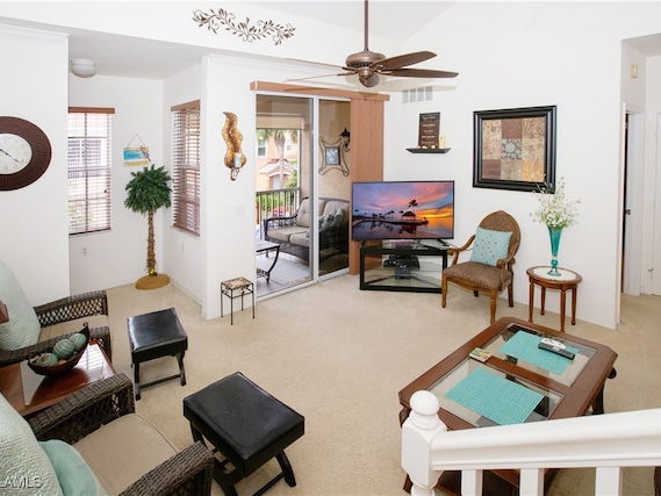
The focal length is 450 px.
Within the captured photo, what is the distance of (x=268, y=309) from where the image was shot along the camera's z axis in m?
5.16

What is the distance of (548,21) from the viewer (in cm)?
463

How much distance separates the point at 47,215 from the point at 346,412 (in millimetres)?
2929

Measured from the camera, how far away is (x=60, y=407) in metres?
2.17

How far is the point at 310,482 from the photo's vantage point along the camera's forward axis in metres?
2.53

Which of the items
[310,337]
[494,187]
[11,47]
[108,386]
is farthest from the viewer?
[494,187]

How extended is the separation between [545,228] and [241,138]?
136 inches

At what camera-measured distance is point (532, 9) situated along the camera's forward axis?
4.75m

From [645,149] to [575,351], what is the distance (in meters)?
3.53

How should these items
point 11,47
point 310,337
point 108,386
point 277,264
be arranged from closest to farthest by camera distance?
point 108,386 → point 11,47 → point 310,337 → point 277,264

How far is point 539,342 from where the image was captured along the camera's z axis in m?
3.19

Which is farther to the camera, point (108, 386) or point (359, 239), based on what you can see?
point (359, 239)

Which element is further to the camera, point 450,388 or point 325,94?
point 325,94

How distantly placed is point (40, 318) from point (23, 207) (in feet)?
3.12

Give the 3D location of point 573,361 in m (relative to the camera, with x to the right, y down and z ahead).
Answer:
(1.59, 0.75, 2.93)

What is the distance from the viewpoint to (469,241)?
5.44 m

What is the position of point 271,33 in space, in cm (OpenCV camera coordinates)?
(-60, -218, 455)

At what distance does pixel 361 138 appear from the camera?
6.11m

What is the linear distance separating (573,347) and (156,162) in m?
5.32

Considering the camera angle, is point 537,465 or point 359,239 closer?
point 537,465

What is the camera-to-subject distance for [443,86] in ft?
18.6

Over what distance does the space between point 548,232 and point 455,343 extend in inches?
67.4

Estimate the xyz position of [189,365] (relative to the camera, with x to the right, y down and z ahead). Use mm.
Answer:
(-1204, 1006, 3860)
